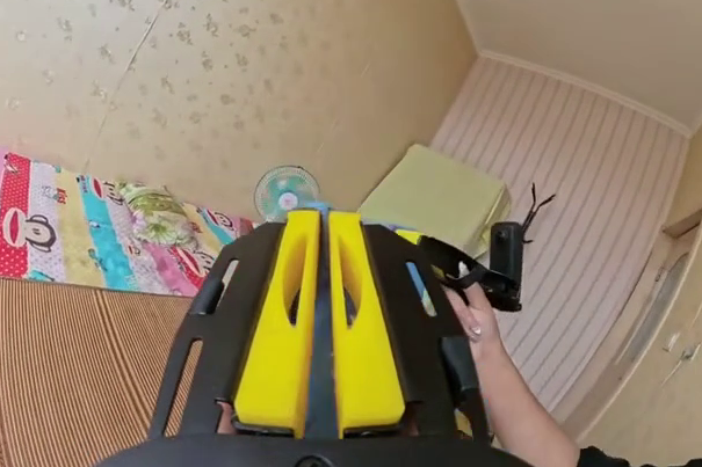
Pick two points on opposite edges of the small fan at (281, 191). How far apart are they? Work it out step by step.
Physical size ≈ 34.4 cm
Endpoints: (255, 204), (313, 178)
Size in pixels = sqrt((313 - 255)^2 + (204 - 178)^2) = 64 px
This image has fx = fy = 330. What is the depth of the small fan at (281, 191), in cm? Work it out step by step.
Distance = focal length * physical size / size in pixels = 330 * 34.4 / 64 = 177.4 cm
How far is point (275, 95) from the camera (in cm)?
170.9
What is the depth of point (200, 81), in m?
1.41
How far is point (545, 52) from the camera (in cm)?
225.8
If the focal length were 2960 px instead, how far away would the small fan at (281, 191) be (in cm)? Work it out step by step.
Distance = focal length * physical size / size in pixels = 2960 * 34.4 / 64 = 1591.0 cm
